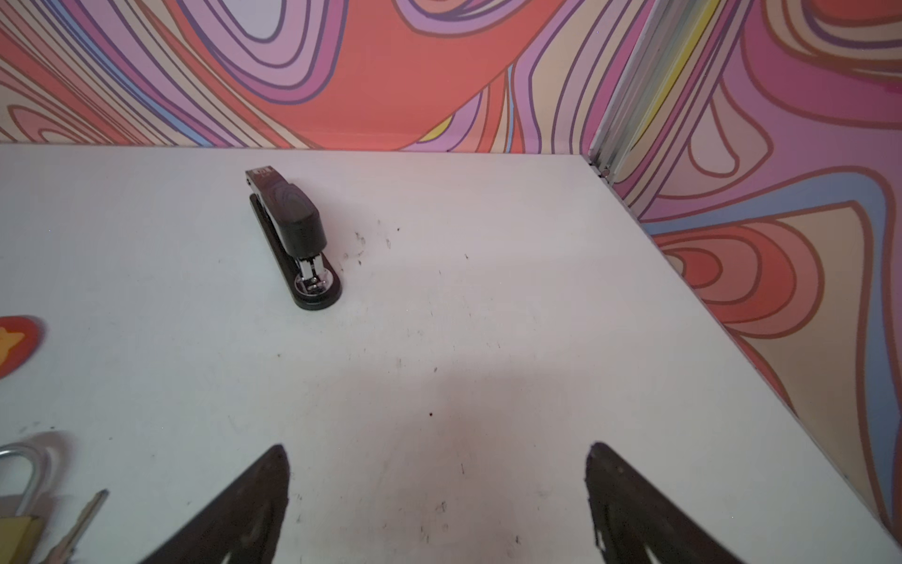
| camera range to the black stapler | 20.1 centimeters. |
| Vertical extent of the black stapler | 7.0 centimeters. |
